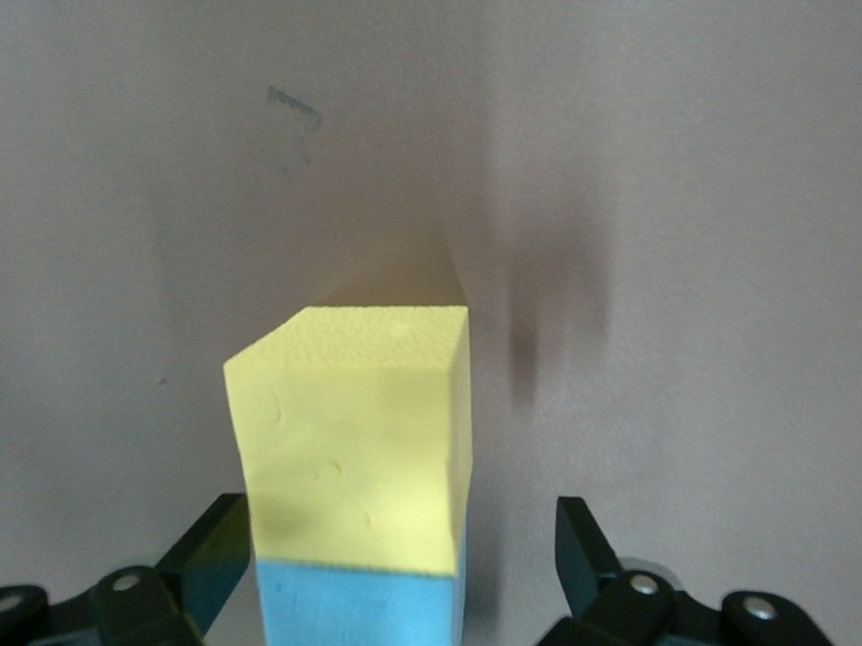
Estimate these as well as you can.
Question: How much higher or lower than the tool line is the yellow block at pixel (357, 446), as seen by the wrist camera?
Answer: Nudge it 3.4 cm up.

Question: camera to the yellow block at pixel (357, 446) distance pls
Answer: It's roughly 13.6 cm from the lens.

Question: Find the left/right offset of the yellow block at pixel (357, 446) relative to the tips of the gripper.
Answer: Estimate: 1.0 cm to the left.

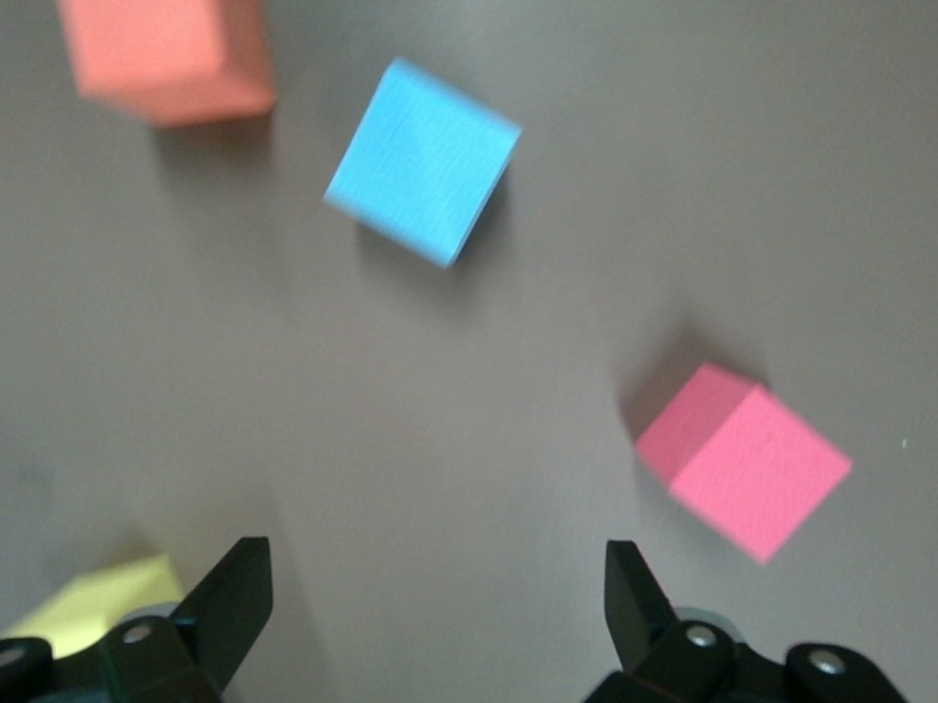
Question: How much higher or lower than the tool line is the red cube at pixel (743, 459), as seen by the wrist camera?
Answer: Nudge it 0.9 cm up.

Question: camera to the red cube at pixel (743, 459) distance pls
Answer: It's roughly 25.3 cm from the lens.

Question: Find the left/right offset of the orange cube at pixel (169, 56) relative to the tips of the gripper.
Answer: Estimate: 11.5 cm to the left.

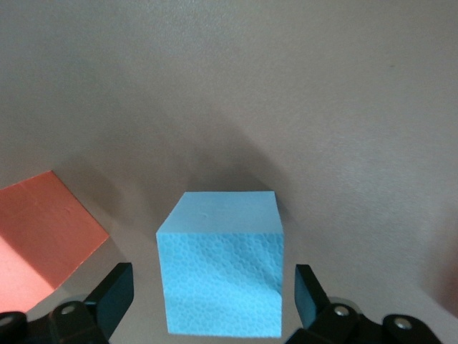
Question: How much higher or lower than the tool line is the blue block at pixel (222, 261), as seen by the wrist camera?
Answer: Nudge it 2.4 cm up.

Question: camera to the blue block at pixel (222, 261) distance pls
Answer: It's roughly 13.1 cm from the lens.

Question: Find the left/right offset of the blue block at pixel (222, 261) relative to the tips of the gripper.
Answer: Estimate: 0.6 cm to the right.

